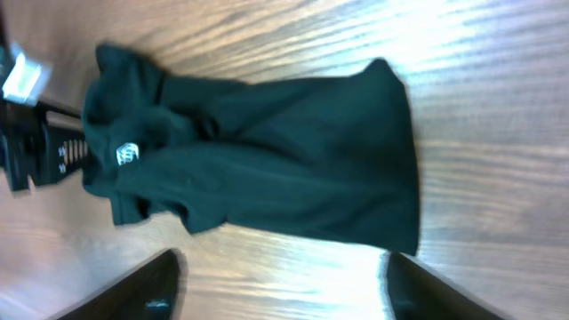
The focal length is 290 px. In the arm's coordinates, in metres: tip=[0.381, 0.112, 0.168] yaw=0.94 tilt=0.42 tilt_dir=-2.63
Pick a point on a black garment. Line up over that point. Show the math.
Black garment: pixel (281, 156)
Where the gripper would land: (355, 155)
Gap right in the picture ~ -0.063 m
Gap up in the picture ~ -0.005 m
Picture right, in the arm's axes = (cos(yaw), sin(yaw)) = (cos(0.94), sin(0.94)) = (0.590, 0.808)
Picture up, in the arm's axes = (-sin(yaw), cos(yaw)) = (-0.808, 0.590)
Move = gap right * picture right + gap up * picture up = -0.063 * (0.590, 0.808) + (-0.005) * (-0.808, 0.590) = (-0.033, -0.054) m
New position = tip + move = (0.381, 0.112) + (-0.033, -0.054) = (0.348, 0.058) m
Length of the move = sqrt((-0.033)**2 + (-0.054)**2) = 0.063 m
Lined up already (within 0.02 m)? 0.063 >= 0.02, so no
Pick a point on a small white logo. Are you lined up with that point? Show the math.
Small white logo: pixel (127, 152)
Where the gripper would land: (355, 155)
Gap right in the picture ~ -0.238 m
Gap up in the picture ~ -0.015 m
Picture right, in the arm's axes = (cos(yaw), sin(yaw)) = (cos(0.94), sin(0.94)) = (0.590, 0.808)
Picture up, in the arm's axes = (-sin(yaw), cos(yaw)) = (-0.808, 0.590)
Move = gap right * picture right + gap up * picture up = -0.238 * (0.590, 0.808) + (-0.015) * (-0.808, 0.590) = (-0.128, -0.201) m
New position = tip + move = (0.381, 0.112) + (-0.128, -0.201) = (0.253, -0.089) m
Length of the move = sqrt((-0.128)**2 + (-0.201)**2) = 0.238 m
Lined up (within 0.02 m)? 0.238 >= 0.02, so no
